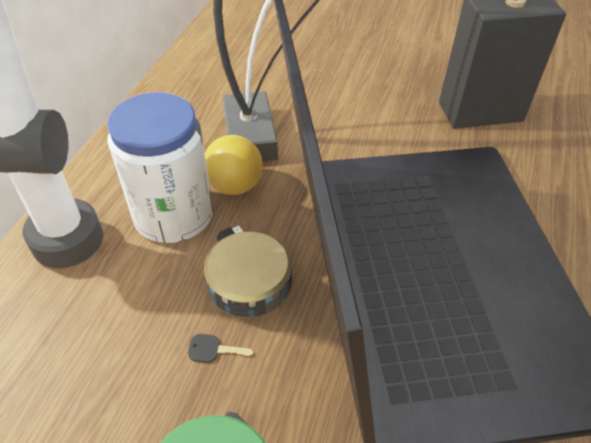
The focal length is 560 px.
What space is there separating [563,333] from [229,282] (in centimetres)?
31.3

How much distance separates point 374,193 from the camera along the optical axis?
2.082 feet

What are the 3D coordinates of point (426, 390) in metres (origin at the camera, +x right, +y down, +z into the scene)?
(0.112, 0.145, 0.480)

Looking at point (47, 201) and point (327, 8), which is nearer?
point (47, 201)

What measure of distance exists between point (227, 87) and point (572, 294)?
508 millimetres

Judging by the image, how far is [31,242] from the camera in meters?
0.557

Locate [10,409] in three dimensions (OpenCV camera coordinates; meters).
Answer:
(-0.243, 0.161, 0.480)

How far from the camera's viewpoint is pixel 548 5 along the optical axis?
0.632 meters

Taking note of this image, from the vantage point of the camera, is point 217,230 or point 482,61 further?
point 482,61

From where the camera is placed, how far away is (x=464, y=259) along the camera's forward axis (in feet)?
1.886

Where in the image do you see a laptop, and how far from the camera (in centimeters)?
(445, 294), 54.5 centimeters

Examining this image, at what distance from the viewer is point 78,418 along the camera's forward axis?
1.560 feet

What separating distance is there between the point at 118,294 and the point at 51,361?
8.6 cm

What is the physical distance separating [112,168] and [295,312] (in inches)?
11.74

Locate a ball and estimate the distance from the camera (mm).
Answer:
(233,164), 601 mm

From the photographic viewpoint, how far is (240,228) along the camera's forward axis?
607 millimetres

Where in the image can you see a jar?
(162, 165)

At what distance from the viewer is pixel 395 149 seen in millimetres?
703

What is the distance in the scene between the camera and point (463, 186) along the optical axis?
64.4 cm

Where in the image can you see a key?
[211,349]

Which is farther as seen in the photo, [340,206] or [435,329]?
[340,206]
